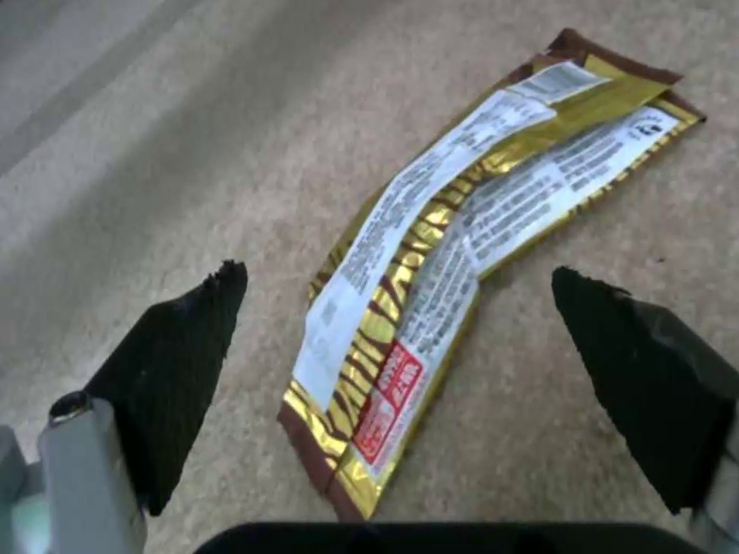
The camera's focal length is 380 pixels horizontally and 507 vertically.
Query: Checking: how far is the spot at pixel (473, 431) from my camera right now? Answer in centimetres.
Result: 13.4 cm.
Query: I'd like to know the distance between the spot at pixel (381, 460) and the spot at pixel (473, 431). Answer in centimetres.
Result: 3.4 cm.
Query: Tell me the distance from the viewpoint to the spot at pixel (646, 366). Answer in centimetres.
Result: 8.2 cm.
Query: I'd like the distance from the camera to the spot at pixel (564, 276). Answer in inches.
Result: 4.4 in.
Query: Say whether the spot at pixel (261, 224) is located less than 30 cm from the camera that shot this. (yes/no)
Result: Yes.
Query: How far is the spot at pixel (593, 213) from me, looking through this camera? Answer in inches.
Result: 6.1 in.
